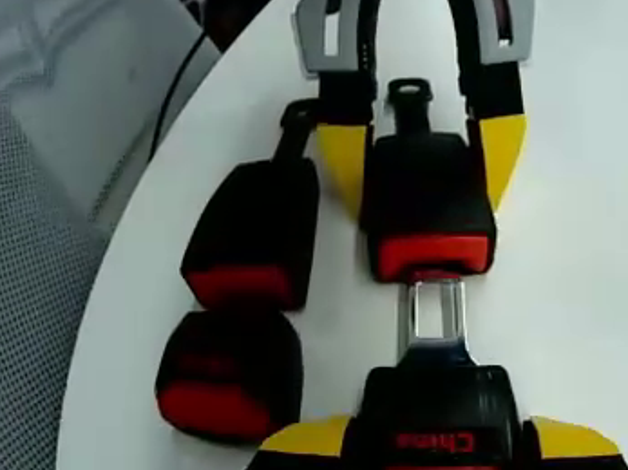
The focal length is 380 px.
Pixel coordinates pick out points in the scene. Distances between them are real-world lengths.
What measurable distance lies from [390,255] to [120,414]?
151 millimetres

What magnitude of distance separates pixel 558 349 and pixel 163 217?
22.4 cm

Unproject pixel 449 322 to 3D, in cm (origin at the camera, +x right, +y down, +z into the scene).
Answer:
(5.3, 3.5, 14.2)

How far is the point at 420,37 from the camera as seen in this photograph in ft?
1.030

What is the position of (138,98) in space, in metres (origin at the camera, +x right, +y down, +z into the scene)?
(-0.160, -0.113, 0.295)

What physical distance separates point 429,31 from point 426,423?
34.4cm

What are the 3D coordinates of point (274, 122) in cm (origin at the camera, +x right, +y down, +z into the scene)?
(-3.1, -7.8, 26.3)

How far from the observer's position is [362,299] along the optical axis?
164 mm

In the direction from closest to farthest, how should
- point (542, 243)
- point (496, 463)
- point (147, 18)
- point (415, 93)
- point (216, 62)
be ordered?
point (496, 463) → point (542, 243) → point (415, 93) → point (147, 18) → point (216, 62)

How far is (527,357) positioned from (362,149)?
11.3 cm

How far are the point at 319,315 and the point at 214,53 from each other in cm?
33.2

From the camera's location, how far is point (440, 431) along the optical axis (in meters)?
0.097

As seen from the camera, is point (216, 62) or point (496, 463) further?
point (216, 62)

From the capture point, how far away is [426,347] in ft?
0.415

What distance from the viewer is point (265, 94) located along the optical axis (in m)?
0.292

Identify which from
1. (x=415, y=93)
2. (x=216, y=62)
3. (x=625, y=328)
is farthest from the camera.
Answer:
(x=216, y=62)

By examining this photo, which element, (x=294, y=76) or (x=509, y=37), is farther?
(x=294, y=76)

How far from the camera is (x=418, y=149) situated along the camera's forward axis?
175mm

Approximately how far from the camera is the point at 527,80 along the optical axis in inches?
9.63

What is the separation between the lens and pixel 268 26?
1.316 ft

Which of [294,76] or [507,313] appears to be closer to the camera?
[507,313]

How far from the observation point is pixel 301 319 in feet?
0.543

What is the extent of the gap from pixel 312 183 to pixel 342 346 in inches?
3.10
